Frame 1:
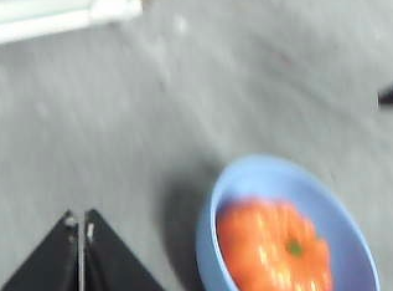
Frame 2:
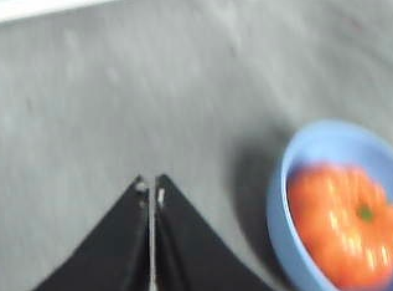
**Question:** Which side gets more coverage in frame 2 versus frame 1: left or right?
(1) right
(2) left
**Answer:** 2

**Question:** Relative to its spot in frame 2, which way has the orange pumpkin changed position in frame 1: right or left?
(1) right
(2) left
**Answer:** 2

